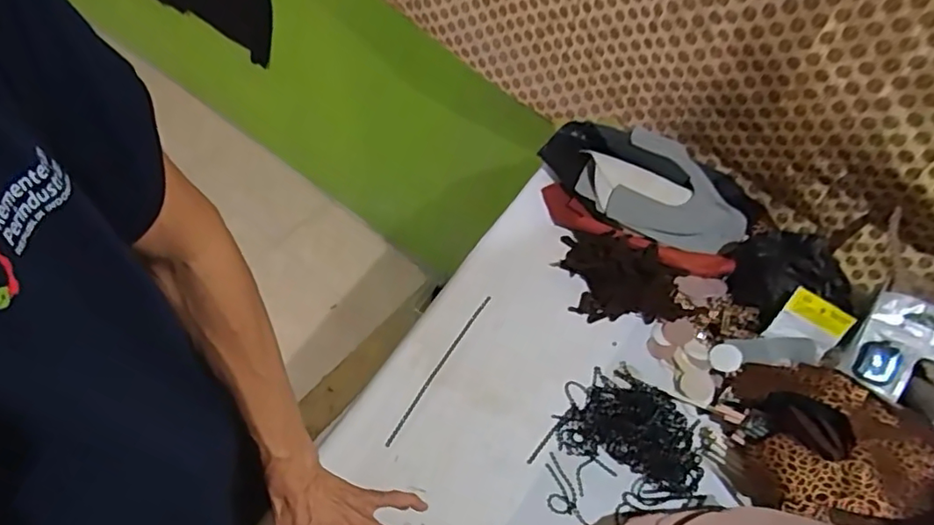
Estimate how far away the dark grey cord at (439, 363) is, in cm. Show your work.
Endpoints: (487, 296), (385, 446)
Physical span ≈ 22.2 cm
Span in pixels = sqrt((487 - 385)^2 + (446 - 296)^2) = 181 px
Focal length ≈ 560 px
Depth = focal length * physical span / span in pixels = 560 * 22.2 / 181 = 68.7 cm
